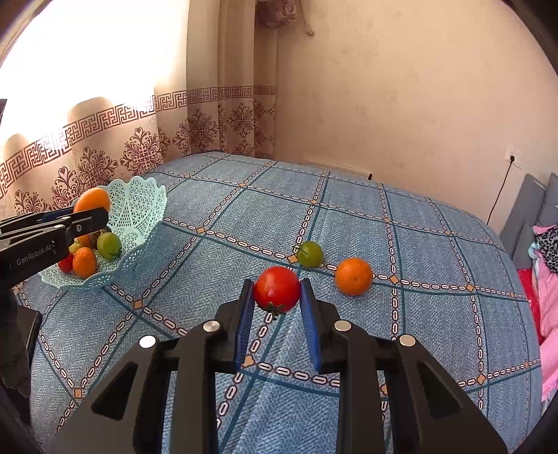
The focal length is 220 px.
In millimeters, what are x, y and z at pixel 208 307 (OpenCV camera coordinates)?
(-66, 75, 193)

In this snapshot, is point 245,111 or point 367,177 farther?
point 367,177

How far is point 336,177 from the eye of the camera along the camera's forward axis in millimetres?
441

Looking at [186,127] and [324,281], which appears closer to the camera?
[324,281]

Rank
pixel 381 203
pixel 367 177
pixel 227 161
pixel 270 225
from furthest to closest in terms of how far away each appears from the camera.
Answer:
pixel 367 177 → pixel 227 161 → pixel 381 203 → pixel 270 225

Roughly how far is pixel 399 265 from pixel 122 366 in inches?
11.18

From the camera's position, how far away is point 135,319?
0.548 ft

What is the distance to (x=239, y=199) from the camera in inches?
13.03

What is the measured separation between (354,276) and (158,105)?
1.986ft

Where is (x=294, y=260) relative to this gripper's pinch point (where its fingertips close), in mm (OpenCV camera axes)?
(19, -1, 120)

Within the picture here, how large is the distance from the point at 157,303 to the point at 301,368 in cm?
15.2

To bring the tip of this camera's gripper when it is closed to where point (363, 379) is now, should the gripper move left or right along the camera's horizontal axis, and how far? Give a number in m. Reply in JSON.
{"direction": "right", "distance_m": 0.025}

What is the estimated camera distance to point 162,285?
0.205m

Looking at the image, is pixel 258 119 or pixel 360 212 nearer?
pixel 360 212

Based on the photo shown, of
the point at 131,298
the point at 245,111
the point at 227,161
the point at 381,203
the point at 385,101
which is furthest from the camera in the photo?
the point at 385,101

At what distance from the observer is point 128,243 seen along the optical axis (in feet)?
0.796

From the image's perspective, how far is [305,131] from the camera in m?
1.092

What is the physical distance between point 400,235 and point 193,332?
312 mm

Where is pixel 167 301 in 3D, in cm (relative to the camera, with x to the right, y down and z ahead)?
(-11.1, 7.2, 19.0)

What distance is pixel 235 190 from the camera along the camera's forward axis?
354 millimetres

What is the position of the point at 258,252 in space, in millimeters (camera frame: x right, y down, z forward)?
(-21, 26, 255)

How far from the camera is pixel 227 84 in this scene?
65.2cm

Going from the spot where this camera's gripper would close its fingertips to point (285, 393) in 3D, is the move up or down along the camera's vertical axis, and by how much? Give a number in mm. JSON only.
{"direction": "down", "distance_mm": 92}

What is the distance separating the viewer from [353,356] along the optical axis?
6.0 cm

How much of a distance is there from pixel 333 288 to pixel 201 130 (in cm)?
63.4

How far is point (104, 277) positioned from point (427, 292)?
0.349 metres

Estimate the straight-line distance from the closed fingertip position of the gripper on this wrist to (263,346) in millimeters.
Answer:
76
